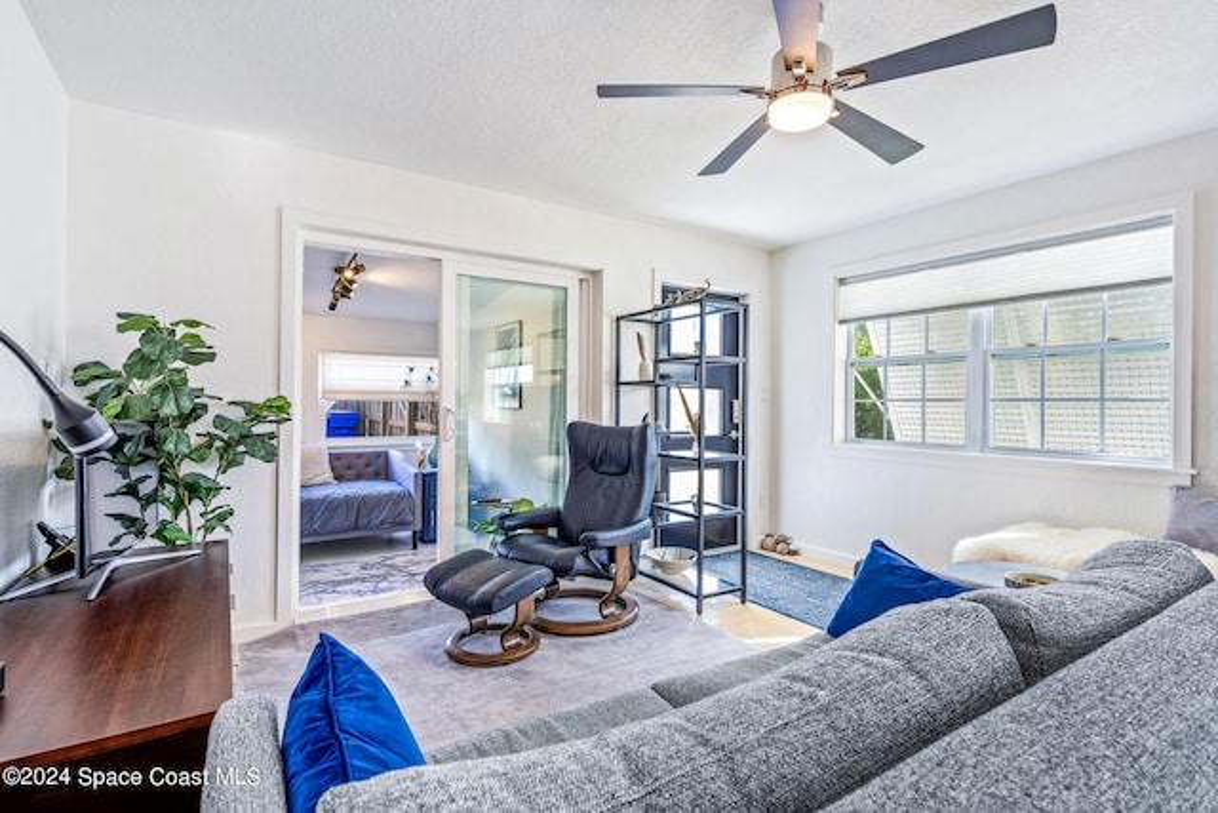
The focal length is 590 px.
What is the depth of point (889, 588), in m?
1.577
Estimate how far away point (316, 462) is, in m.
5.074
